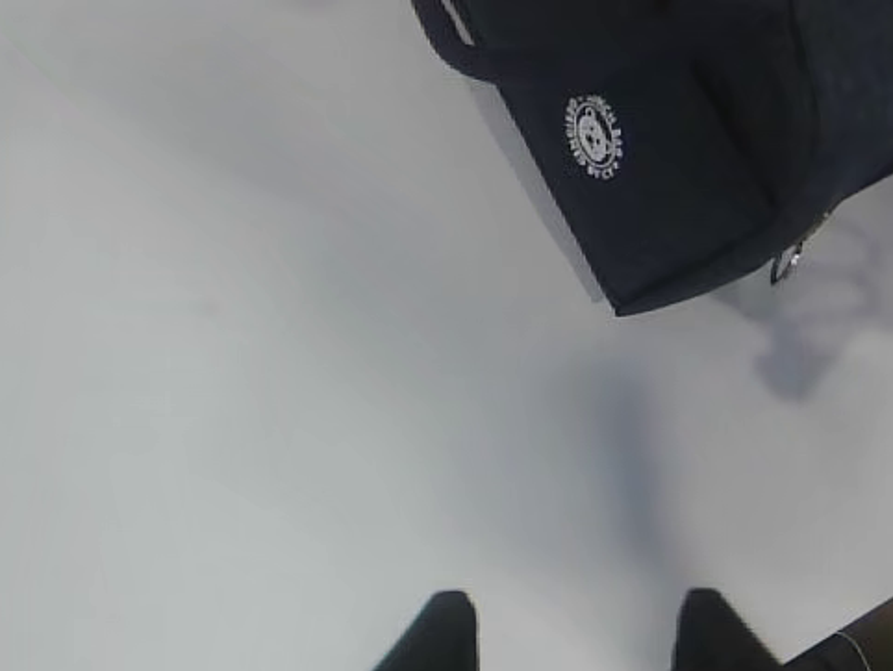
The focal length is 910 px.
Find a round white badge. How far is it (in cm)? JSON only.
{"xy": [591, 125], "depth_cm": 35.6}
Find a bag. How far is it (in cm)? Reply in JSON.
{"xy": [699, 130], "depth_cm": 31.3}
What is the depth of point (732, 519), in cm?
45.7
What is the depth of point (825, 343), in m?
0.474
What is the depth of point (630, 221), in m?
0.373
